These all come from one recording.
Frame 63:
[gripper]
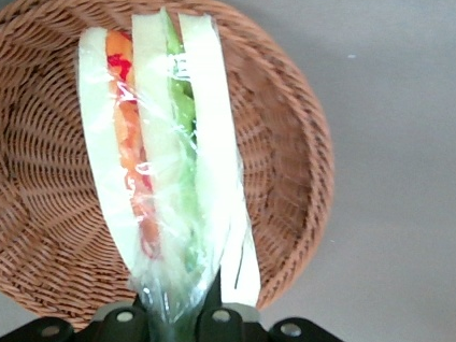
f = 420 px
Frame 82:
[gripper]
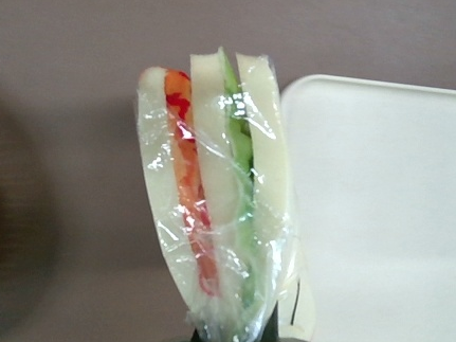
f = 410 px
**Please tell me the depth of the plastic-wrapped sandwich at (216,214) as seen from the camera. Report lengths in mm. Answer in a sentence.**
The depth is 134 millimetres.

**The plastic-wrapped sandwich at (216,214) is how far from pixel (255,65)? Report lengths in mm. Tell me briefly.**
roughly 63 millimetres

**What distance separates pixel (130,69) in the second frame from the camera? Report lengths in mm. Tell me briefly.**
Around 336 millimetres.

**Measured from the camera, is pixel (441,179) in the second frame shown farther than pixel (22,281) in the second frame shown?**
no

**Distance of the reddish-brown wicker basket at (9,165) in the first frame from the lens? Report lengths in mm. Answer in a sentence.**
I'd estimate 339 millimetres.

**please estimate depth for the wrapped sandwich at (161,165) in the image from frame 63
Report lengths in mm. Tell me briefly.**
Estimated at 133 millimetres.

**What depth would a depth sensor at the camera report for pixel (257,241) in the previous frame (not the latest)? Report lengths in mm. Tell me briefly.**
About 360 millimetres.

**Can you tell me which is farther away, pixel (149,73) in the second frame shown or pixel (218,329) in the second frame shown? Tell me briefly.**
Pixel (149,73) in the second frame shown, I'd say.

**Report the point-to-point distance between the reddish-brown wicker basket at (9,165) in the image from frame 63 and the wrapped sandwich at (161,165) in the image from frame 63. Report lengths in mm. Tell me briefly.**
Estimated: 261 millimetres.

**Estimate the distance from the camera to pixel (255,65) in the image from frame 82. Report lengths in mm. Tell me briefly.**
Around 161 millimetres.

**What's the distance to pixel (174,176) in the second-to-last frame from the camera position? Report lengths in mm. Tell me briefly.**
Roughly 132 millimetres.

